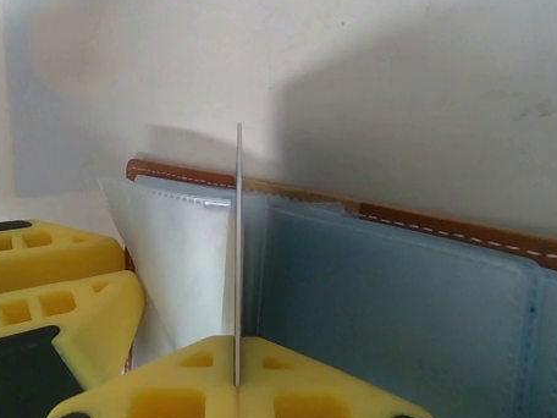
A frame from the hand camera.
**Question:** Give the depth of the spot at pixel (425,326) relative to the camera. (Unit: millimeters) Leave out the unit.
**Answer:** 96

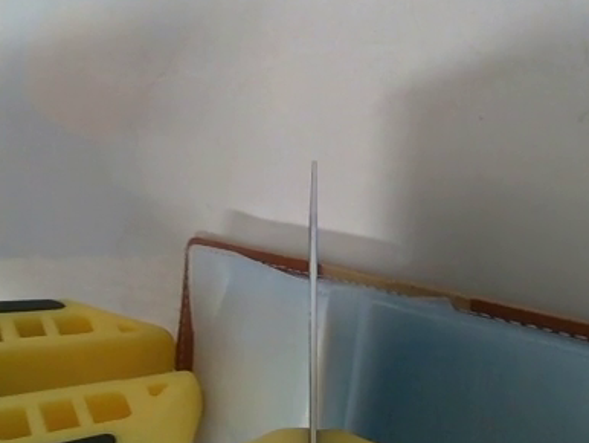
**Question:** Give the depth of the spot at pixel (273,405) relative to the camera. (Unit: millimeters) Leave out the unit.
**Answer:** 153

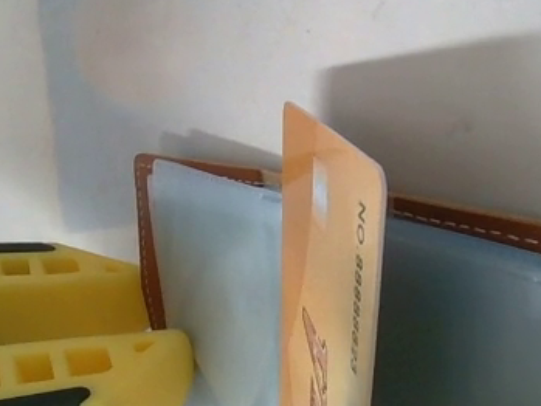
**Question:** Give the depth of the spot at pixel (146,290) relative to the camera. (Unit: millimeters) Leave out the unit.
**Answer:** 190

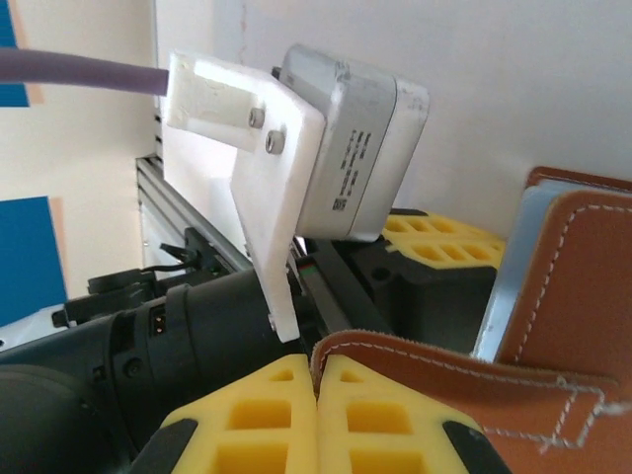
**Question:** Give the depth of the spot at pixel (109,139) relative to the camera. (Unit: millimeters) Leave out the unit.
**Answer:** 562

